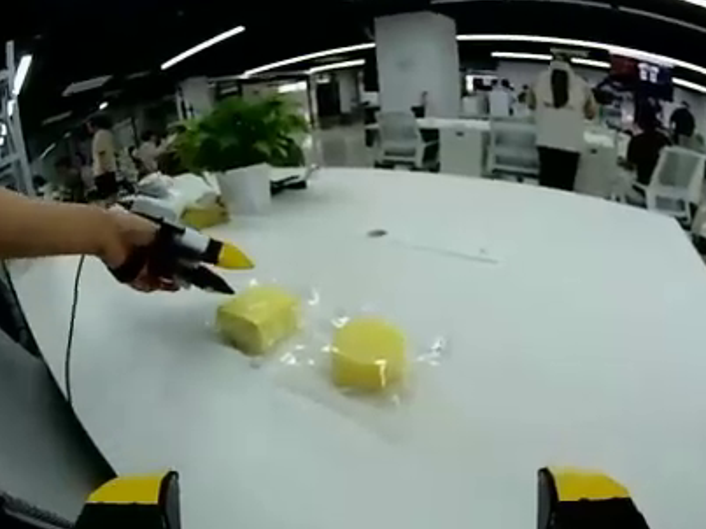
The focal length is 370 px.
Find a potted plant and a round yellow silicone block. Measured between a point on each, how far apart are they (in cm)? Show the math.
Potted plant: at (246, 139), depth ≈ 81.9 cm
Round yellow silicone block: at (370, 352), depth ≈ 34.9 cm
Difference in the image plane ≈ 55.0 cm
Depth difference = 81.9 − 34.9 = 47.0 cm
Total distance = √(difference in the image plane² + depth difference²) = √(55.0² + 47.0²) = 72.3 cm
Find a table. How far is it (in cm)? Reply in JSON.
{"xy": [529, 354], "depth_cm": 37.5}
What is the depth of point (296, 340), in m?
0.44
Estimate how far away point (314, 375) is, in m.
0.38
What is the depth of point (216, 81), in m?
4.72
